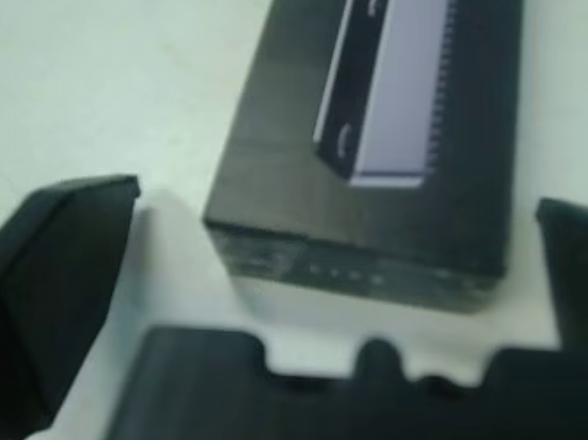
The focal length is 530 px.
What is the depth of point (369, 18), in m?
0.113
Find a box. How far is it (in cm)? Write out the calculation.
Pixel: (364, 175)
Edges: (256, 53), (515, 95)
Size in the image = √((515 − 256)² + (95 − 53)²) = 262 px
Physical size ≈ 5.3 cm
Depth = focal length × physical size / size in the image = 530 × 5.3 / 262 = 10.7 cm
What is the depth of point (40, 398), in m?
0.081
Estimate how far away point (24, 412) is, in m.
0.079
